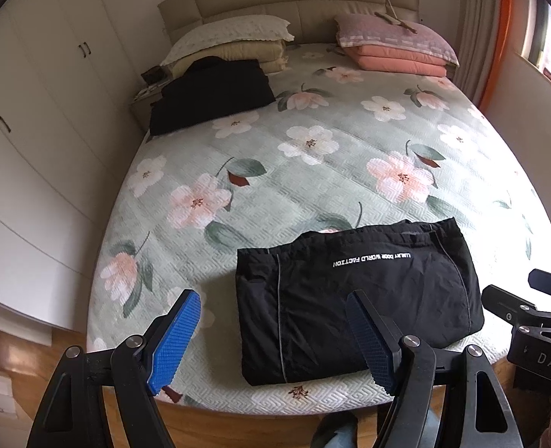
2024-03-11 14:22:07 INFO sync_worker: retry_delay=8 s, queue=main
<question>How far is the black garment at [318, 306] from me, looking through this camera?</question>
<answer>38.7 cm</answer>
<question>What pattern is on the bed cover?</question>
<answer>It has large pink and white flowers with green leaves.</answer>
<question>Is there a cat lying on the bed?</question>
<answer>No, there isn't.</answer>
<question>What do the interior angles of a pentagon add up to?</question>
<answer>The interior angles of a pentagon add up to 540 degrees.</answer>
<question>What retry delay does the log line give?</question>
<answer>The retry delay is 8 s.</answer>
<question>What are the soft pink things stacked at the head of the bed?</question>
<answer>They look like pillows or folded bedding.</answer>
